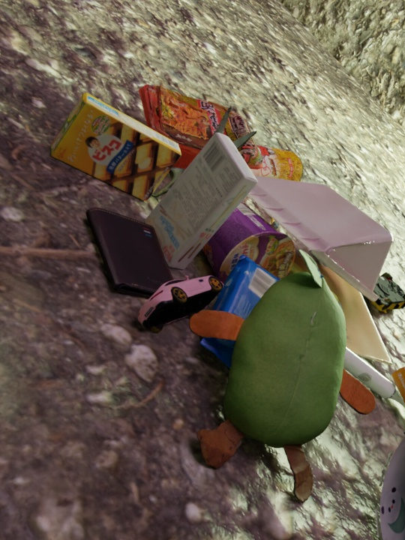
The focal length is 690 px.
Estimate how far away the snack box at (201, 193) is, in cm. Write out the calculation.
Edge pixels: (241, 155), (161, 250)
True size ~ 15.3 cm
Apparent size = sqrt((241 - 161)**2 + (250 - 155)**2) = 124 px
Depth = focal length * true size / apparent size = 690 * 15.3 / 124 = 85.1 cm
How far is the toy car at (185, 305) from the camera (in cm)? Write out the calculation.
Edge pixels: (137, 319), (219, 280)
True size ~ 10.0 cm
Apparent size = sqrt((219 - 137)**2 + (319 - 280)**2) = 91 px
Depth = focal length * true size / apparent size = 690 * 10.0 / 91 = 75.8 cm
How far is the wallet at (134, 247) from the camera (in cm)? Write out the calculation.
Edge pixels: (113, 212), (146, 298)
True size ~ 10.7 cm
Apparent size = sqrt((146 - 113)**2 + (298 - 212)**2) = 92 px
Depth = focal length * true size / apparent size = 690 * 10.7 / 92 = 80.2 cm
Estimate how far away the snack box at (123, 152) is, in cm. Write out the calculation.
Edge pixels: (65, 120), (166, 175)
True size ~ 14.8 cm
Apparent size = sqrt((166 - 65)**2 + (175 - 120)**2) = 115 px
Depth = focal length * true size / apparent size = 690 * 14.8 / 115 = 88.8 cm
